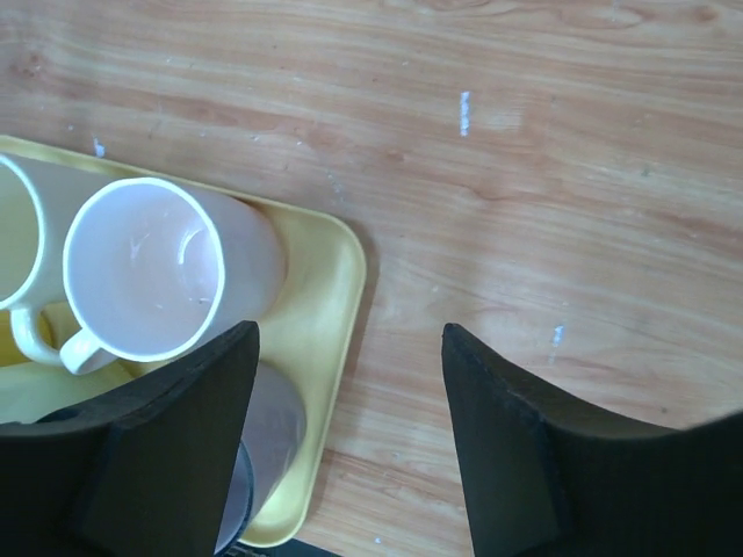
> Please report the distance between the fingertips and the tray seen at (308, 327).
145 millimeters
